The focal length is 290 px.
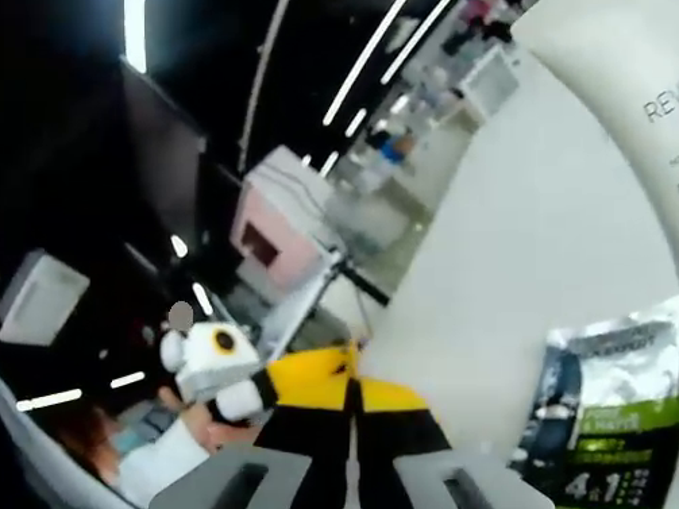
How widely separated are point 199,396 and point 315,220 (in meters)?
3.71

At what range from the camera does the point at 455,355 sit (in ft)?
0.90

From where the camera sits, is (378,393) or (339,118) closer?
(378,393)

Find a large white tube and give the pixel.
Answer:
(652, 110)

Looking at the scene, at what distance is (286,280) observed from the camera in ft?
2.50

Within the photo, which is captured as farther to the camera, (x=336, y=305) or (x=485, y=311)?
(x=336, y=305)

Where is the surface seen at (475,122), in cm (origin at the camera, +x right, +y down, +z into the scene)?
(118.3, -114.4, 210.1)

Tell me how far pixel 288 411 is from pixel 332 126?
184.65 inches

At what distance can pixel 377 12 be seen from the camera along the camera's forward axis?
9.118 feet

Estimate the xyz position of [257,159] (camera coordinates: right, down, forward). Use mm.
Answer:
(-1260, -1430, 4079)

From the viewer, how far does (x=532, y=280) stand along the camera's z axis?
240 mm

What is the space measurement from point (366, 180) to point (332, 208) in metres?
0.72

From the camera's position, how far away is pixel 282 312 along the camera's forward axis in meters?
0.67

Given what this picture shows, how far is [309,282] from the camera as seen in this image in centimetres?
62.1

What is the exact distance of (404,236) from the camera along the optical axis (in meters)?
3.49

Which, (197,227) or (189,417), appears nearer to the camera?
(189,417)

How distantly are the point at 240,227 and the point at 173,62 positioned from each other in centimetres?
233.0

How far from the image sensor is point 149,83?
367mm

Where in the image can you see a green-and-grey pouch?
[609, 427]
